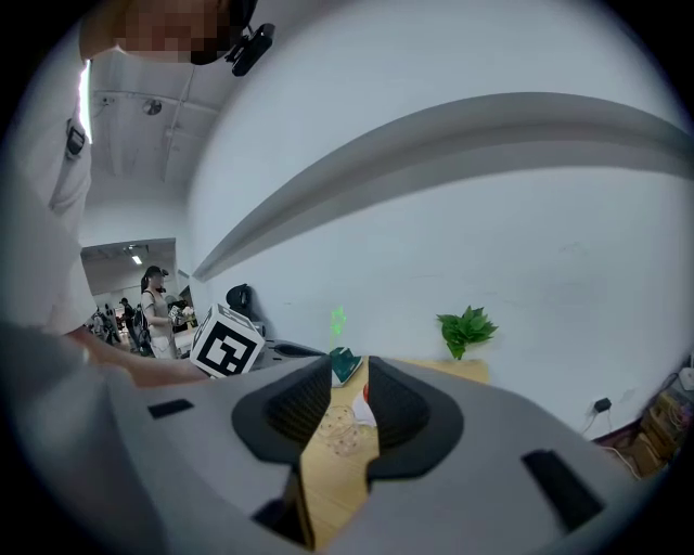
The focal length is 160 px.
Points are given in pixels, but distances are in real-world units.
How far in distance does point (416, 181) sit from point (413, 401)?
1.971 feet

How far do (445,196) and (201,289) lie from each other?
3367mm

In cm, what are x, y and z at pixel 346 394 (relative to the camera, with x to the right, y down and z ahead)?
(-1.0, 38.7, 46.8)

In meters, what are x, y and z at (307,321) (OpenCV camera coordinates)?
(-0.229, 0.247, 0.858)

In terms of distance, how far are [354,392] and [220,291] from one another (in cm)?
197.7

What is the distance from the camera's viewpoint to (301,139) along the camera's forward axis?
0.506m

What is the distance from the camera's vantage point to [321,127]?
45.5 cm

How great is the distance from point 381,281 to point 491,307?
15.32 inches

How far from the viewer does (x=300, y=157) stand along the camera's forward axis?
516mm

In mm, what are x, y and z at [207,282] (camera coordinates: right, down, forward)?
(-2130, 93, 2006)

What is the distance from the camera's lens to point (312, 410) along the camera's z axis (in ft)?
0.262

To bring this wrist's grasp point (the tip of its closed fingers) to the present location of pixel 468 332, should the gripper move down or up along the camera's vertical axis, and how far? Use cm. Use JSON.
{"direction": "down", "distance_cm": 12.0}

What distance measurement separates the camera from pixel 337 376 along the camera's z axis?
496 mm

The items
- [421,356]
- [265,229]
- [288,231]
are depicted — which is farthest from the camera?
[265,229]

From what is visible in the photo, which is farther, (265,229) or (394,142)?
(265,229)

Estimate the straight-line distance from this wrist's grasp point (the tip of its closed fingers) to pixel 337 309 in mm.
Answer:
637

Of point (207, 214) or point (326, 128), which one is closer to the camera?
point (326, 128)

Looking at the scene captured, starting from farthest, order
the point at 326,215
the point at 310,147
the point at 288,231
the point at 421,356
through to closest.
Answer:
the point at 288,231 → the point at 326,215 → the point at 421,356 → the point at 310,147

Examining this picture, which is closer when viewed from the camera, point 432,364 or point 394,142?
point 394,142

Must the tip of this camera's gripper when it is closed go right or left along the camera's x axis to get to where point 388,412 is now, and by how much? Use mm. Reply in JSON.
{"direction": "right", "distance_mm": 30}

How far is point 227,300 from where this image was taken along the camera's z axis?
1204 mm

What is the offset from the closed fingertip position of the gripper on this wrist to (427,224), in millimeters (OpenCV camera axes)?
(263, -221, 385)

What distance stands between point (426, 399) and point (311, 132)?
737 millimetres

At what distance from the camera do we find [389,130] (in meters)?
0.375

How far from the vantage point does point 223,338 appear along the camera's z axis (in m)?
0.145

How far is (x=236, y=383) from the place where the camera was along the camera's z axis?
60mm

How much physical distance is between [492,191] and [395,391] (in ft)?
1.966
